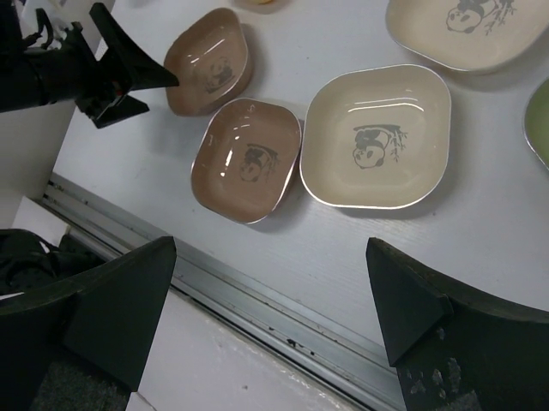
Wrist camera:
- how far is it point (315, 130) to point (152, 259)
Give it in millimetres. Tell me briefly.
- Between point (315, 130) and point (152, 259), the distance is 282 millimetres.
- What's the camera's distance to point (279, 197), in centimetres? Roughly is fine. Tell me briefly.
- In camera coordinates, point (279, 197) has a depth of 40 centimetres.
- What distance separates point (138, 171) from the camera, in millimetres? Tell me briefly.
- The estimated depth of point (138, 171) from the camera is 541 millimetres.
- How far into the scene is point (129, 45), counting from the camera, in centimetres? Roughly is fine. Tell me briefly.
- Relative to the camera, point (129, 45) sits at a depth of 39 centimetres.
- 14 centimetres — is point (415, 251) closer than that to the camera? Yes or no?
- no
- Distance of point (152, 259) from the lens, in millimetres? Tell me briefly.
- Point (152, 259) sits 123 millimetres from the camera.
